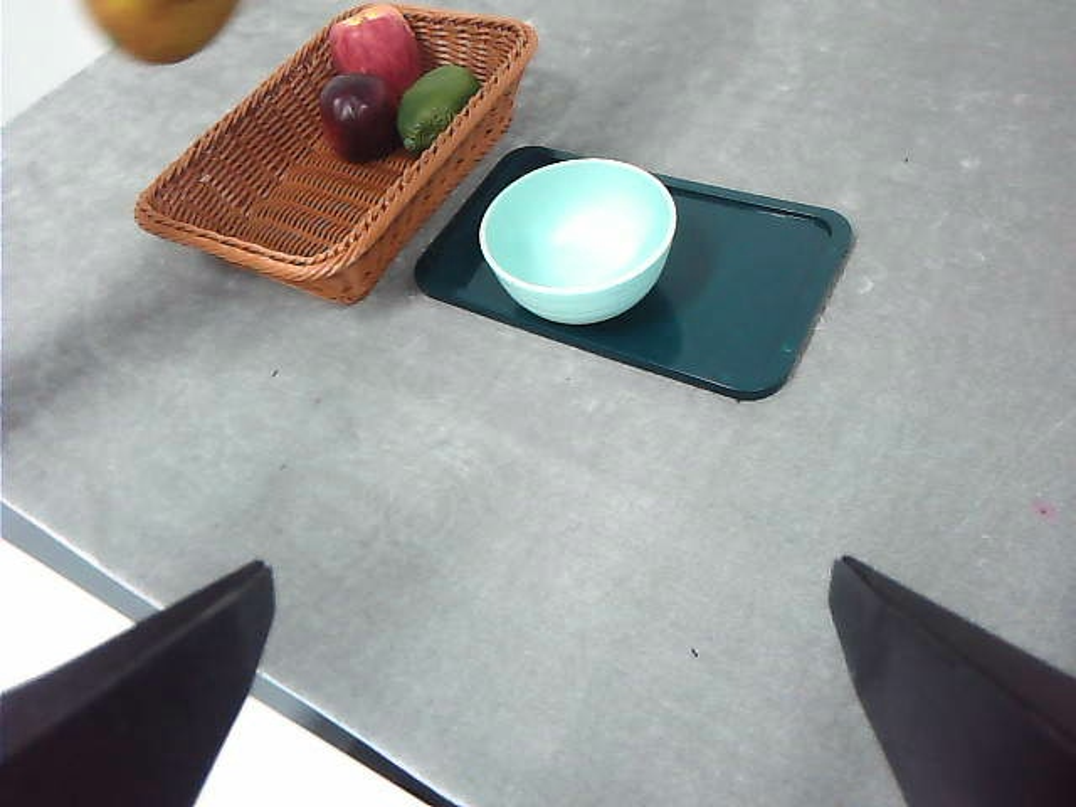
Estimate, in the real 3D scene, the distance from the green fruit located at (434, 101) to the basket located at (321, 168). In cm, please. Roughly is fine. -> Close to 12 centimeters.
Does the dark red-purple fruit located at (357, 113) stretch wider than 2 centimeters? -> yep
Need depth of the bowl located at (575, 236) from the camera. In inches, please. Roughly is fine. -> Somewhere near 20 inches.
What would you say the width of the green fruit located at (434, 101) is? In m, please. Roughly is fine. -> Best guess: 0.04 meters.
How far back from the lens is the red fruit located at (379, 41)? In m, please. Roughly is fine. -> Roughly 0.59 meters from the viewpoint.
